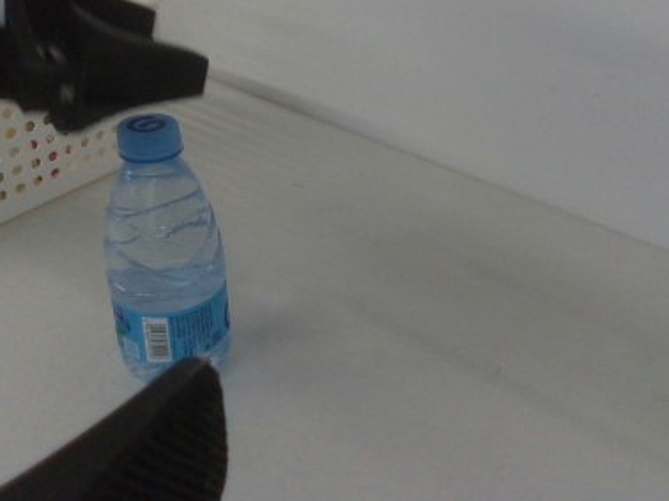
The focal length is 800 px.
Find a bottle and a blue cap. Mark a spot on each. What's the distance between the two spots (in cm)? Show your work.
Bottle: at (167, 278), depth ≈ 44.1 cm
Blue cap: at (151, 144), depth ≈ 41.0 cm
Gap across the image ≈ 7.2 cm
Depth gap = 44.1 − 41.0 = 3.1 cm
Total distance = √(gap across the image² + depth gap²) = √(7.2² + 3.1²) = 7.8 cm
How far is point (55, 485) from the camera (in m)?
0.08
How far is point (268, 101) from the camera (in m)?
0.85
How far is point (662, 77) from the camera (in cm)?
59.9
